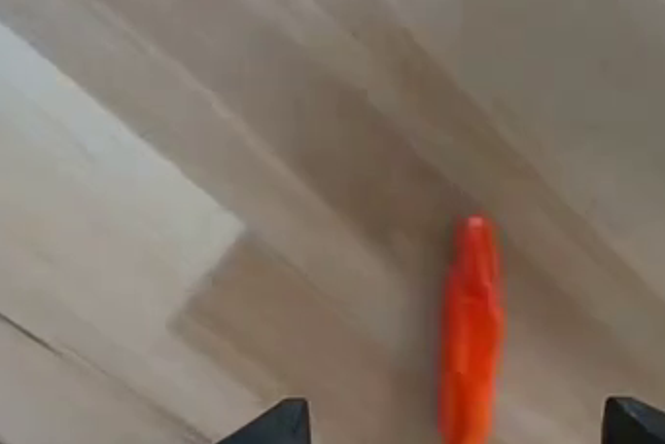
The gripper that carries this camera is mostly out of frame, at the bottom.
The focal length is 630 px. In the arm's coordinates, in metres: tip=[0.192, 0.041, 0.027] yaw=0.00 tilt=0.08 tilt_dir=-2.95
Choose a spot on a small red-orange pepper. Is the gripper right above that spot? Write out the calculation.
Small red-orange pepper: at (467, 341)
Spot straight below the gripper: (471, 351)
Gap right in the picture ≈ -0.001 m
Gap up in the picture ≈ 0.002 m
Picture right, in the arm's axes = (cos(yaw), sin(yaw)) = (cos(0.00), sin(0.00)) = (1.000, 0.000)
Picture up, in the arm's axes = (-sin(yaw), cos(yaw)) = (0.000, 1.000)
Move = gap right × picture right + gap up × picture up = -0.001 × (1.000, 0.000) + 0.002 × (0.000, 1.000) = (-0.001, 0.002) m
Goal = tip + move = (0.192, 0.041) + (-0.001, 0.002) = (0.191, 0.043) m
Length of the move = √((-0.001)² + 0.002²) = 0.002 m
Lined up (within 0.02 m)? 0.002 < 0.02, so yes
